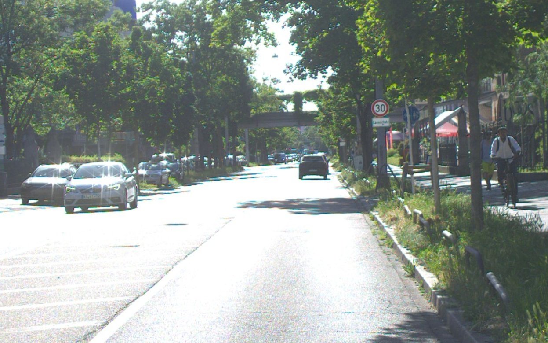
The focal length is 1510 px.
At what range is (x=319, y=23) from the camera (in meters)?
56.5

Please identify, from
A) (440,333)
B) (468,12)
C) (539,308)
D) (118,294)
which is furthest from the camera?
(468,12)

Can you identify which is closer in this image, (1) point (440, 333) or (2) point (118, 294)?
(1) point (440, 333)

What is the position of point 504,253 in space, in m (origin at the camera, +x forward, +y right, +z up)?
(15.64, 2.39, -0.84)

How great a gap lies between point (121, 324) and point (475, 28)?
7713mm

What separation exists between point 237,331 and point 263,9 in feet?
140

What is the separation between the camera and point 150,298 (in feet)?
52.3

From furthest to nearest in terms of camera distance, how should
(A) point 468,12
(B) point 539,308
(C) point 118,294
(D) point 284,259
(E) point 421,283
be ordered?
(D) point 284,259 > (A) point 468,12 > (E) point 421,283 > (C) point 118,294 > (B) point 539,308

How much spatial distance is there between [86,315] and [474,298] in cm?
370

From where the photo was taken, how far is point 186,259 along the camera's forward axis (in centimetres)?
2152

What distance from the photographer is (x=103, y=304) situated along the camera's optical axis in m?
15.4

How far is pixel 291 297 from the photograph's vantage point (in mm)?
15980

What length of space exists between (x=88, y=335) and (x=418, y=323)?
3108 mm

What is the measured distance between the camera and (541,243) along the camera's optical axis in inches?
692

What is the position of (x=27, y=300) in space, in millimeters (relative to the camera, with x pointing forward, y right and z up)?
(15890, -2611, -1350)

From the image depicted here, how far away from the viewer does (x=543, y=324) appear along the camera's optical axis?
11357 millimetres

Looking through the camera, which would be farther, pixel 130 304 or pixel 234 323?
pixel 130 304

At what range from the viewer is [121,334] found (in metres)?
12.9

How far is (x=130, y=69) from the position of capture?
65703 millimetres

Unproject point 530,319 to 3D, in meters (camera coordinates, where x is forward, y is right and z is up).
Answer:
(11.74, 1.99, -1.14)

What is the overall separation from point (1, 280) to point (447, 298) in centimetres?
614

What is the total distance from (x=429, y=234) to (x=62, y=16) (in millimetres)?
58493

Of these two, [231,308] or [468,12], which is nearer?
[231,308]
